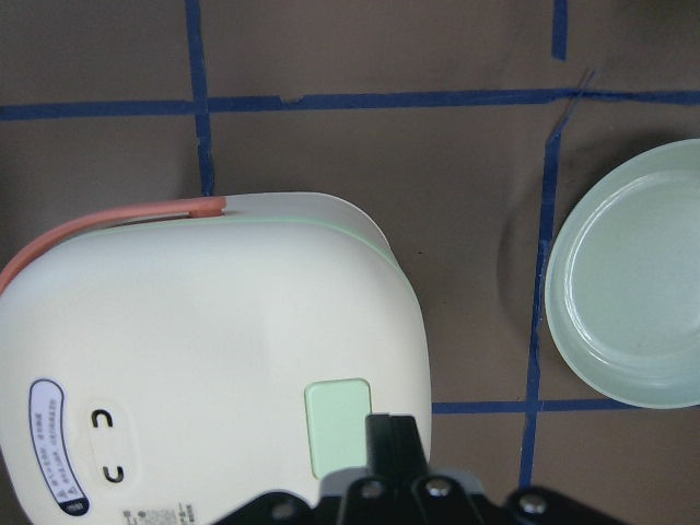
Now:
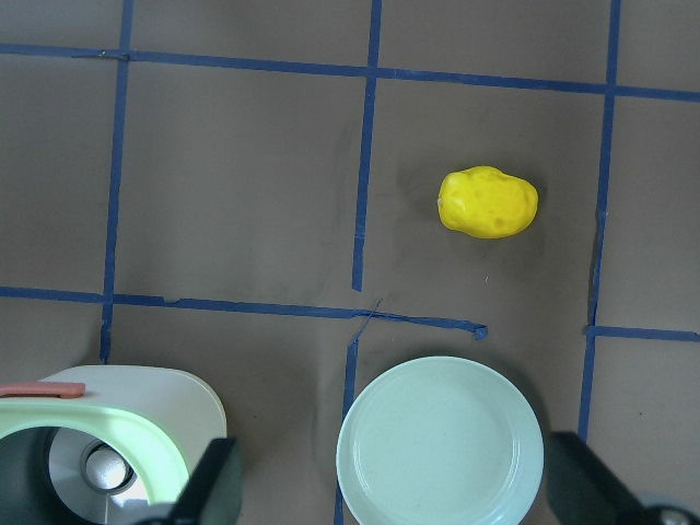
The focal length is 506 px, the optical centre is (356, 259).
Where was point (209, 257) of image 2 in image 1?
[340, 28]
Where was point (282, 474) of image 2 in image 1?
[460, 323]
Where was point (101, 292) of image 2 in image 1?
[190, 98]
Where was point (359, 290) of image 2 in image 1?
[562, 58]
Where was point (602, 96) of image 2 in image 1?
out of view
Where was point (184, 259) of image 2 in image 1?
[303, 35]
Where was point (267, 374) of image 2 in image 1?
[434, 194]
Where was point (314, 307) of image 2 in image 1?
[497, 91]
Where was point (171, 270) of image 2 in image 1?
[286, 54]
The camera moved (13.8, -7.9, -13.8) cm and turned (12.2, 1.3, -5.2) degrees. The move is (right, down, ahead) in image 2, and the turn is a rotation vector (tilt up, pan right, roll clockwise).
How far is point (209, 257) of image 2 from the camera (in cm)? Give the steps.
Same point in image 1: (340, 28)
Lens distortion: small
Without the rotation = (340, 28) rotated by (-12.2, -1.3, 5.2) degrees = (345, 147)
Parallax in x = 345 - 209 = 136 px
Pixels from centre = 345 - 356 = -11 px
Depth = (focal length * move right - pixels from centre * move ahead) / parallax = (506 * 13.8 - (-11) * (-13.8)) / 136 = (6982.8 - 151.8) / 136 = 6831 / 136 = 50.2 cm
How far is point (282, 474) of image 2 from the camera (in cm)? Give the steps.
Same point in image 1: (460, 323)
Lens distortion: small
Without the rotation = (460, 323) rotated by (-12.2, -1.3, 5.2) degrees = (442, 446)
Parallax in x = 442 - 282 = 160 px
Pixels from centre = 442 - 356 = 86 px
Depth = (focal length * move right - pixels from centre * move ahead) / parallax = (506 * 13.8 - 86 * (-13.8)) / 160 = (6982.8 - (-1186.8)) / 160 = 8169.6 / 160 = 51.1 cm
